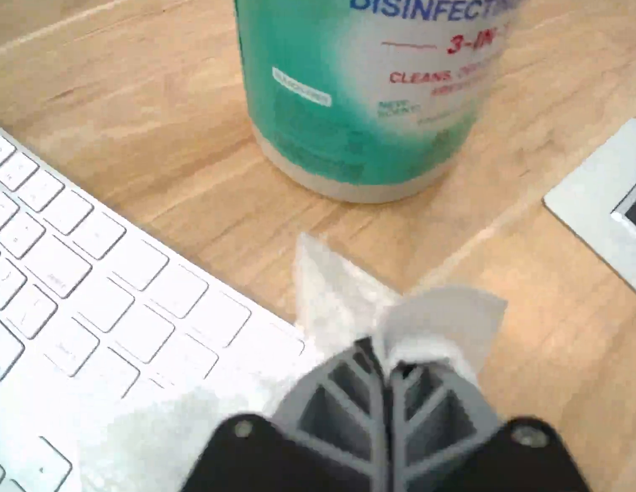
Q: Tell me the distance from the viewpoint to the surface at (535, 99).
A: 22.8 centimeters
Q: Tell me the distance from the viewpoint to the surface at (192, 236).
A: 17.4 centimeters
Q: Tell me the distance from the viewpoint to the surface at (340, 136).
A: 14.5 centimeters
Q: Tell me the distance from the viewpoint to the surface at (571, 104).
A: 22.8 centimeters
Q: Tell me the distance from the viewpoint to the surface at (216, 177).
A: 18.9 centimeters
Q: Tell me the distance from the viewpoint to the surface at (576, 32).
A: 27.2 centimeters
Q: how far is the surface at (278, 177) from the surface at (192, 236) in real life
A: 4.6 centimeters
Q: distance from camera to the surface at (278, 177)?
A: 19.0 centimeters
